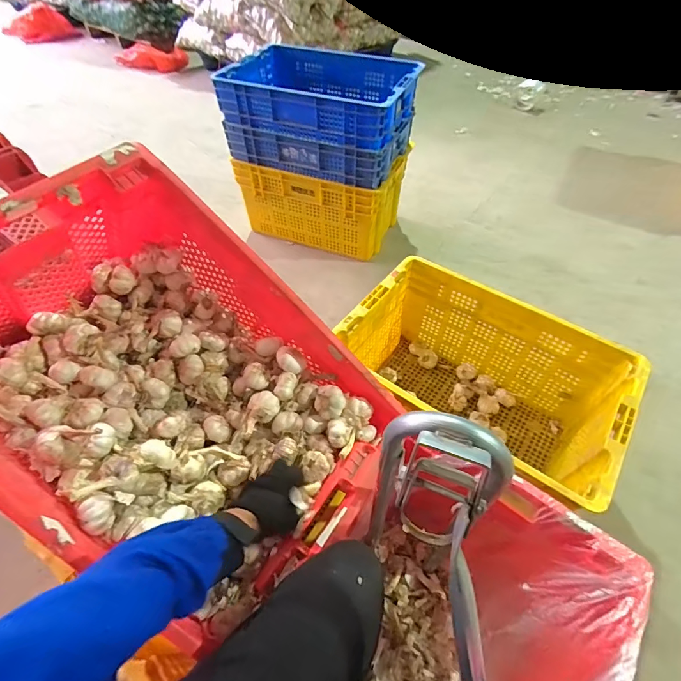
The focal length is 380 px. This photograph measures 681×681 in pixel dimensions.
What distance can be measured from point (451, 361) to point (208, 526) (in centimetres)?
80.3

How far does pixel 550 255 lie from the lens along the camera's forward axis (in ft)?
4.104

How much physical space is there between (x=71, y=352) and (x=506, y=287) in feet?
3.645

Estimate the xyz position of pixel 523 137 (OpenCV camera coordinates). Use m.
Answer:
(0.722, -0.800, 1.514)

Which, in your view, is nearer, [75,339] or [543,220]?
[75,339]

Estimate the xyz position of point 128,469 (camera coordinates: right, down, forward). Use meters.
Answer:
(-0.274, 0.166, 0.496)

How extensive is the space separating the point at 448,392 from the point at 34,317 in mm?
888

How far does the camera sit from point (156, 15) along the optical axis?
167.1cm

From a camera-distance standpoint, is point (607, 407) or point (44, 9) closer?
point (607, 407)

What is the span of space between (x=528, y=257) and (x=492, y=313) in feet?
1.565

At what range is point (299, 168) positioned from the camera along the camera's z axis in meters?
1.107

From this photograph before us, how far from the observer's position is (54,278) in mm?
549

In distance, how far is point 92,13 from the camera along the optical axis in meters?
1.744

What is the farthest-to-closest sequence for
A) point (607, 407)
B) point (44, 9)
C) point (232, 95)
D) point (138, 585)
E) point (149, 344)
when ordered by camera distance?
point (44, 9)
point (232, 95)
point (607, 407)
point (149, 344)
point (138, 585)

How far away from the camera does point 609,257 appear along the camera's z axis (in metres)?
1.207

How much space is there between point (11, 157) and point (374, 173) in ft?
2.541

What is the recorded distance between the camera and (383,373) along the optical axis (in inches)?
40.71

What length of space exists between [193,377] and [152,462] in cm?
14.4

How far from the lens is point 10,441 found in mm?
515

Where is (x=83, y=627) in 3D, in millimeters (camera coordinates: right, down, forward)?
(-183, 204, 273)

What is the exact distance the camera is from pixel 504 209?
134.4cm

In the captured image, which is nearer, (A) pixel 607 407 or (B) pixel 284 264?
(A) pixel 607 407

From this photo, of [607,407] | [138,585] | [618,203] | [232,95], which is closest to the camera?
[138,585]
